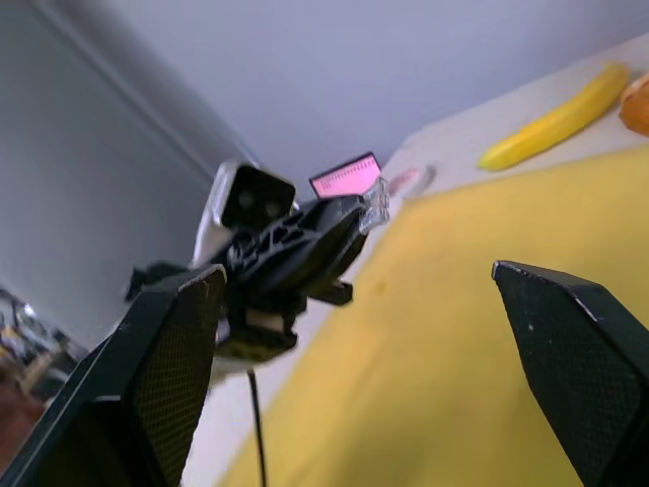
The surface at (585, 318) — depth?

68 mm

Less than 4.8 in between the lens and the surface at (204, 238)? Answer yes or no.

no

